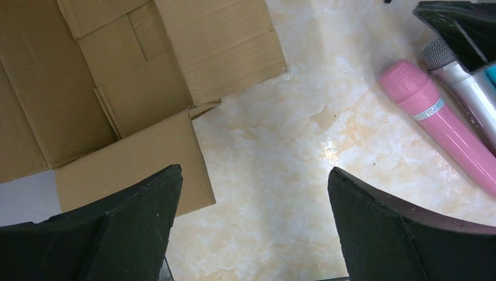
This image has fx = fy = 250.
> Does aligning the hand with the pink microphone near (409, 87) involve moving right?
Yes
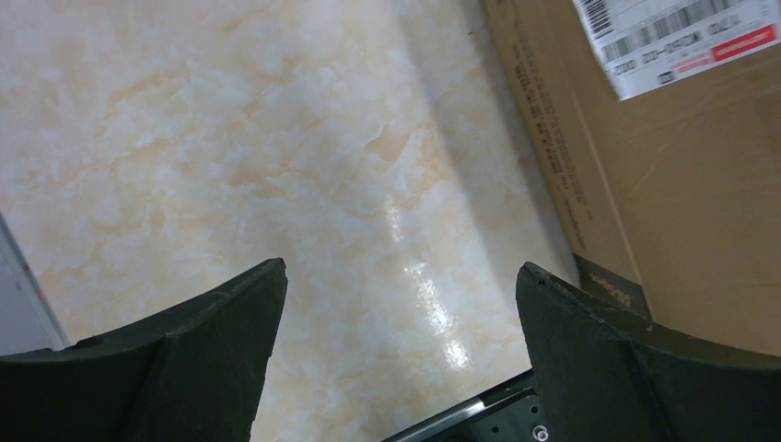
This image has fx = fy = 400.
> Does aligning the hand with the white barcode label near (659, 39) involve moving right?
Yes
